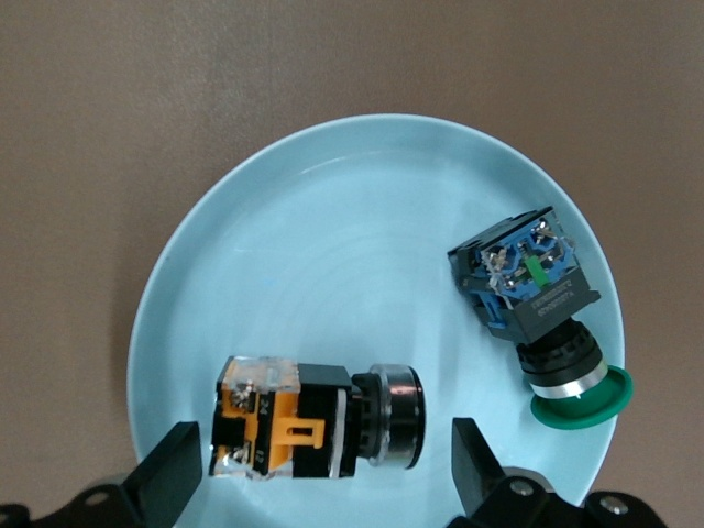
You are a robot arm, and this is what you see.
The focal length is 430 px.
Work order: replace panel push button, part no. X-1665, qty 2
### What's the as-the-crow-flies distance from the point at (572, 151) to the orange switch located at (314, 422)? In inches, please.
Just about 6.2 inches.

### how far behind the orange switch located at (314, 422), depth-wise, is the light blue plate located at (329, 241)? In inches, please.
1.3 inches, approximately.

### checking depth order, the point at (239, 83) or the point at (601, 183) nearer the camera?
The point at (239, 83) is nearer the lens.

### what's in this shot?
A light blue plate on a brown surface holds two panel push buttons, one with orange parts and one with a green cap, and a black gripper shows at the bottom.

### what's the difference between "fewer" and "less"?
"Fewer" goes with things you can count, and "less" goes with amounts you can't count.

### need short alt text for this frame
Two push-button switches on a round plate, with black gripper fingers at the bottom edge.

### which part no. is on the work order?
X-1665

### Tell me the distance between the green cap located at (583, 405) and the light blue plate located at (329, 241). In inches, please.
~4.5 inches

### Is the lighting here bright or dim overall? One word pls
Dim

